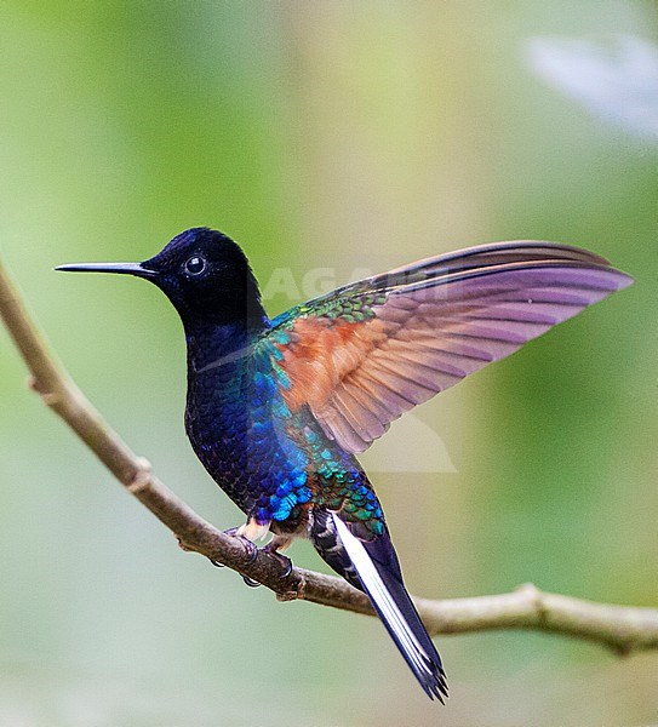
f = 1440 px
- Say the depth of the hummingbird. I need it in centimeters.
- 26.6cm
